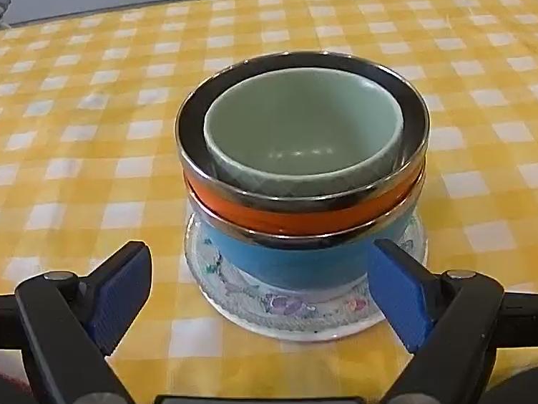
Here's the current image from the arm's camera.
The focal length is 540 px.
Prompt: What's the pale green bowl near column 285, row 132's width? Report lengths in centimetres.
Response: It measures about 10.0 centimetres.

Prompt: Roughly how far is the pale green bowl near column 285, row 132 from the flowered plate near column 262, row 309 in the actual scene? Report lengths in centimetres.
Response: They're about 9.8 centimetres apart.

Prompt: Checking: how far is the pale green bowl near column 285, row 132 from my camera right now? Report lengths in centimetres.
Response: About 28.1 centimetres from the camera.

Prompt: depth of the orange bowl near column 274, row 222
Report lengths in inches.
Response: I'd estimate 9.6 inches.

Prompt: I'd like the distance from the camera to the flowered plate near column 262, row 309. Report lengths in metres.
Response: About 0.280 metres from the camera.

